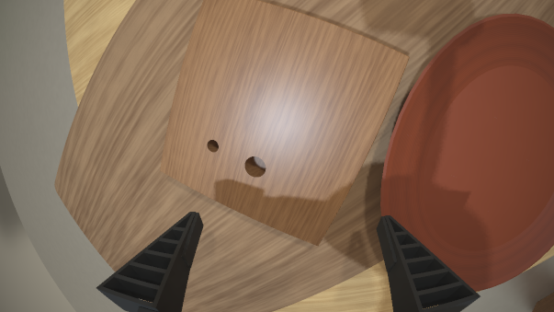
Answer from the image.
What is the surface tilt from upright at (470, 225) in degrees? 90 degrees
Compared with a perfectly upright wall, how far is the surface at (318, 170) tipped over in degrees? 90 degrees
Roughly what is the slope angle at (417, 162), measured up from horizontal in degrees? 27 degrees
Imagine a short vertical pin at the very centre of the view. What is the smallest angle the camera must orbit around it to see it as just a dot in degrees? 22 degrees
